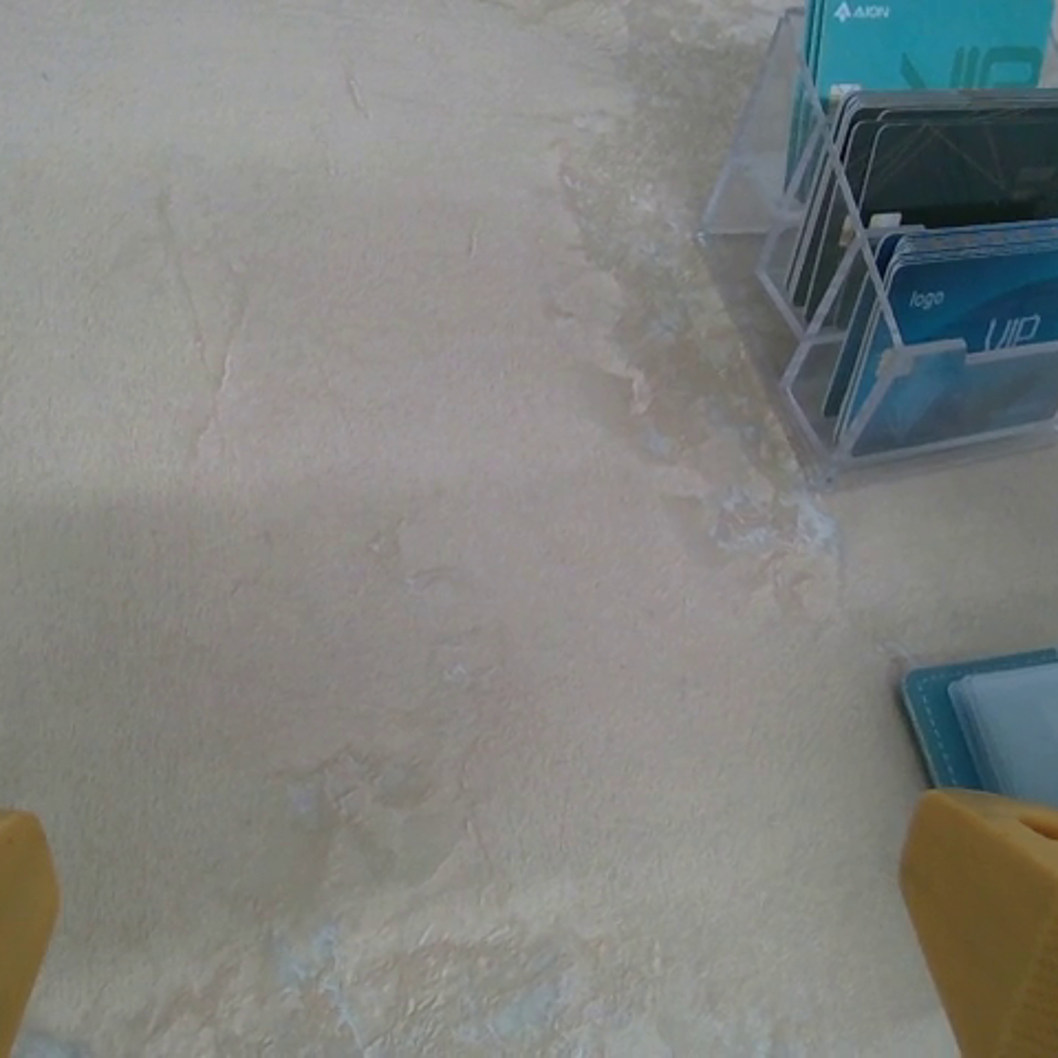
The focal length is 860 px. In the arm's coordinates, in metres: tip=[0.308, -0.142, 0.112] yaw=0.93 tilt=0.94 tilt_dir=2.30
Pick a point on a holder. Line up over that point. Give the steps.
Holder: at (757, 214)
Going straight down, the gripper lands at: (345, 885)
Error right in the picture ≈ 0.125 m
Error up in the picture ≈ 0.213 m
Picture right, in the arm's axes = (cos(yaw), sin(yaw)) = (cos(0.93), sin(0.93)) = (0.598, 0.802)
Picture up, in the arm's axes = (-sin(yaw), cos(yaw)) = (-0.802, 0.598)
Move = error right × picture right + error up × picture up = 0.125 × (0.598, 0.802) + 0.213 × (-0.802, 0.598) = (-0.096, 0.228) m
Goal = tip + move = (0.308, -0.142) + (-0.096, 0.228) = (0.212, 0.086) m
Length of the move = √((-0.096)² + 0.228²) = 0.247 m
Lined up to begin with (within 0.02 m)? 0.247 ≥ 0.02, so no
